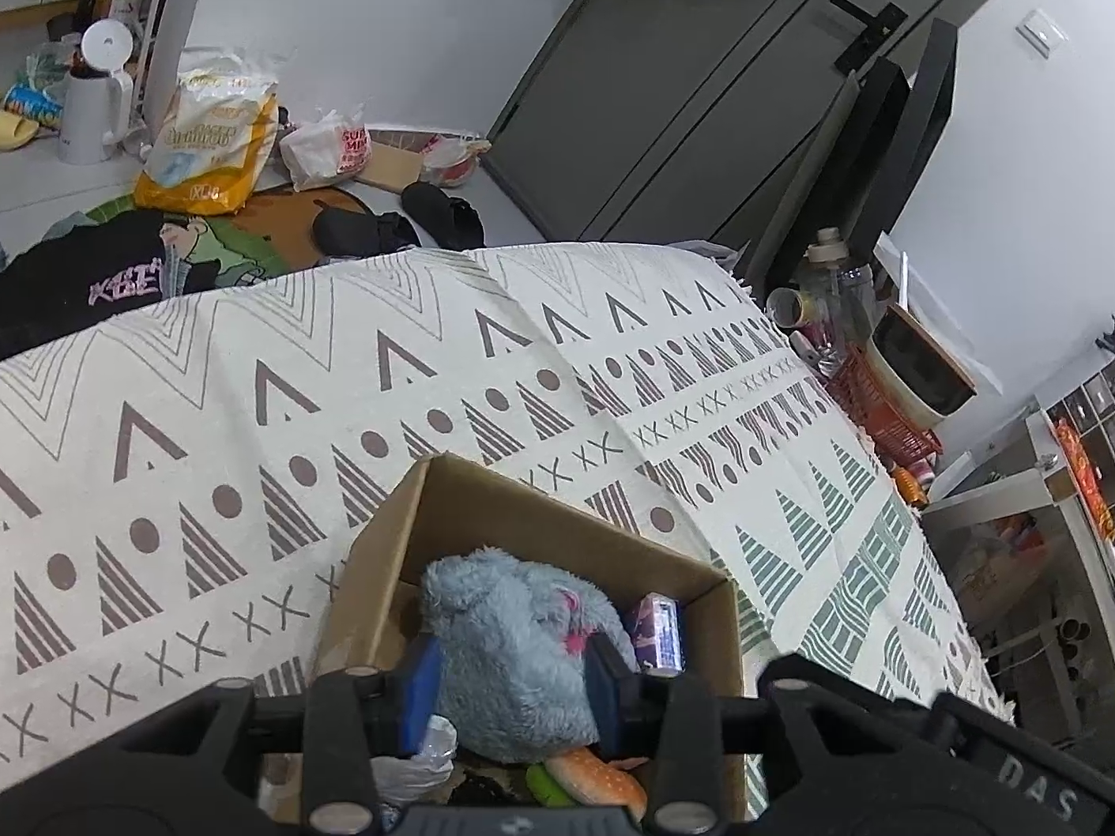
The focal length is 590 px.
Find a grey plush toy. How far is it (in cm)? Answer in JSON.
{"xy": [513, 653], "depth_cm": 21.5}
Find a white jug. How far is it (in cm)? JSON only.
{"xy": [91, 98], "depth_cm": 67.6}
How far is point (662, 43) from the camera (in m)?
0.981
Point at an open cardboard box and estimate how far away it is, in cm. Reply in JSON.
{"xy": [395, 534], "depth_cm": 19.6}
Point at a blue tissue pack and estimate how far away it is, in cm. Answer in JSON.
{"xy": [657, 630], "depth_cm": 25.2}
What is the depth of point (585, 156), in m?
1.243
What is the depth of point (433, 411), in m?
0.341
